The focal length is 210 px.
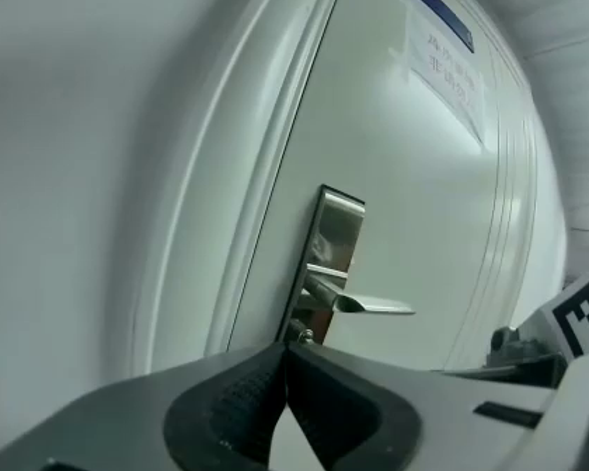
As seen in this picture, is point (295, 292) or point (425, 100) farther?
point (425, 100)

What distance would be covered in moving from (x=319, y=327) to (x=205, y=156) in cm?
24.6

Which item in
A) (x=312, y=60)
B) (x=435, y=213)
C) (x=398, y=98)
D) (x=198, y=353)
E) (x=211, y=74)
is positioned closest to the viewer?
(x=211, y=74)

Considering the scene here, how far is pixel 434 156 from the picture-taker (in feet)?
1.100

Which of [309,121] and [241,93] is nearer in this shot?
[241,93]

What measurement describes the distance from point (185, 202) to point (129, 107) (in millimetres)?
125

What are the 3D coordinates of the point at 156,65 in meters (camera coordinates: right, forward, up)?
(-0.147, 0.167, 0.189)

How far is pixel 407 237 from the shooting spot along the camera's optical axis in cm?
32.4

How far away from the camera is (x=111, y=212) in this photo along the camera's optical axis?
0.550 feet

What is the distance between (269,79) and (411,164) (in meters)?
0.249

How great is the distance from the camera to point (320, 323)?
0.878 ft

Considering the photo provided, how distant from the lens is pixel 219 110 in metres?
0.184

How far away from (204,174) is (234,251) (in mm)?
87

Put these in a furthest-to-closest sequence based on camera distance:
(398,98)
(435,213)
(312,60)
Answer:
(435,213), (398,98), (312,60)

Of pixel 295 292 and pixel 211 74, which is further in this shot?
pixel 295 292

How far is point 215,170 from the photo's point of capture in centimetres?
19.5

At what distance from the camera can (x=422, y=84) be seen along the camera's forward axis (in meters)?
0.316

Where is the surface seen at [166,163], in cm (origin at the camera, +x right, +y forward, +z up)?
(-12.0, 17.4, 6.9)

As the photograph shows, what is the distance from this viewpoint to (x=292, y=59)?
22.2cm

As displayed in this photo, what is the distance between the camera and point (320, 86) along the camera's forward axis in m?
0.248

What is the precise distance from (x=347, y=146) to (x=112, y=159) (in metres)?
0.276

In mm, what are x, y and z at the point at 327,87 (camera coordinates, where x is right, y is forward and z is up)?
(46, 252, 199)

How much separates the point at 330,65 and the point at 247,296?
33.0 centimetres
